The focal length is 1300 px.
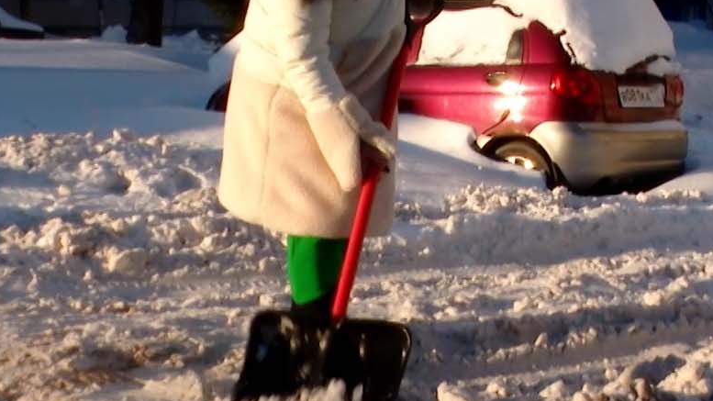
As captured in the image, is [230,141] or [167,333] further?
[167,333]

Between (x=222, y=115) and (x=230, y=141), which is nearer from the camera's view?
(x=230, y=141)

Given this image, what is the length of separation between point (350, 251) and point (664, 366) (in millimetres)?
1178

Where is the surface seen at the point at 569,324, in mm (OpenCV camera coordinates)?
(819, 476, 4978)

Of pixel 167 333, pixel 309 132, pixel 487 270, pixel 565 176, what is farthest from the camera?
pixel 565 176

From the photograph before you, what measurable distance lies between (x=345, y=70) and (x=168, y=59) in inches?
395

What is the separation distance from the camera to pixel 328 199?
12.6 feet

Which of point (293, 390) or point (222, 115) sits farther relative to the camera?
point (222, 115)

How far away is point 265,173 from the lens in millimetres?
3870

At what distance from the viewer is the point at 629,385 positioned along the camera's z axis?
151 inches

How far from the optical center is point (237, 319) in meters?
5.09

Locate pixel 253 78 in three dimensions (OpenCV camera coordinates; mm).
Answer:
(-304, -365, 3885)

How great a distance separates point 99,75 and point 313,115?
7.49m

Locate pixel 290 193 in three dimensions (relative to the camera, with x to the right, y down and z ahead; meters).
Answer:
(-0.19, -0.02, 3.84)

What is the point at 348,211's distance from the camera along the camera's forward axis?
3.85m

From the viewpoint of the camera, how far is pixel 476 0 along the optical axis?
852 centimetres

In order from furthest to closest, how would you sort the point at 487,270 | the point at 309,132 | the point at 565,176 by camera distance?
the point at 565,176, the point at 487,270, the point at 309,132

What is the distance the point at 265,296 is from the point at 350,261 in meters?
1.78

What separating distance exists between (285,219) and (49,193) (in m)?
3.23

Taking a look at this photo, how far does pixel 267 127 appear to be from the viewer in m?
3.86

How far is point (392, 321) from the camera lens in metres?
4.07

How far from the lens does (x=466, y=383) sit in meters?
4.26

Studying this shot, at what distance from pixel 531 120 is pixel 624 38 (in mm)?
877
